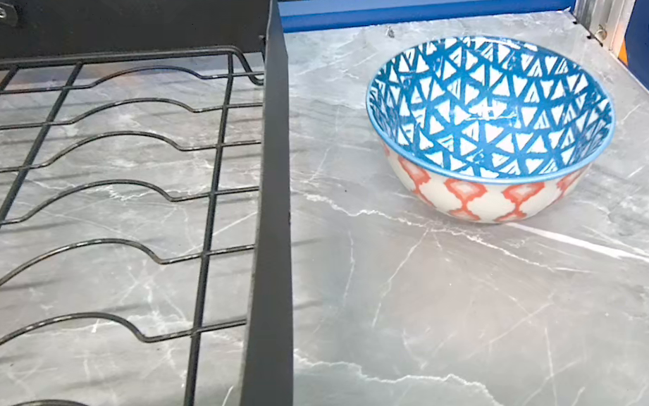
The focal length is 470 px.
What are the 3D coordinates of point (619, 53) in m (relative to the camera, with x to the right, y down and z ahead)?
(0.292, -0.142, 0.424)

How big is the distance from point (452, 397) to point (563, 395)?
4.5 centimetres

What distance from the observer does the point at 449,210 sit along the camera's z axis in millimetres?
206

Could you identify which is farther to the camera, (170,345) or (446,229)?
(446,229)

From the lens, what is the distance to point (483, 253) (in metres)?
0.225

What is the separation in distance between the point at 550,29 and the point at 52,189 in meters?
0.361

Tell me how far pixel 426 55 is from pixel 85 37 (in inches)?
8.39

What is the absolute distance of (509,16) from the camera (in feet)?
1.317

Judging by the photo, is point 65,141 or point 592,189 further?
point 65,141

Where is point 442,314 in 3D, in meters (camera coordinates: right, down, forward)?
(0.053, 0.047, 0.205)

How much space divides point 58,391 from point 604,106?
257 millimetres

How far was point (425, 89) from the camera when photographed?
26.6 centimetres

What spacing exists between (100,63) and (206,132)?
0.105 meters

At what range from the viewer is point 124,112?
31.0 centimetres

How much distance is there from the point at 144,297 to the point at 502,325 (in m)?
0.158

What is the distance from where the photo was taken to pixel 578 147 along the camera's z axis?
217 mm

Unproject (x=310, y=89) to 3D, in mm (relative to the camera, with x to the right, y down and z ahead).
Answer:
(-6, -74, 349)

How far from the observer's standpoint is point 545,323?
7.56 inches

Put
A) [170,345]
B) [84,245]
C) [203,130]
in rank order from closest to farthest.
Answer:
[170,345], [84,245], [203,130]

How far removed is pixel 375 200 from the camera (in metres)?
0.264

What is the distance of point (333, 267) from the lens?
23.4cm

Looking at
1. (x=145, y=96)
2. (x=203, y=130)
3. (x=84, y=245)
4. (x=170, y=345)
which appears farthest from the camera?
(x=145, y=96)

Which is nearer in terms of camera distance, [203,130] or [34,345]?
[34,345]
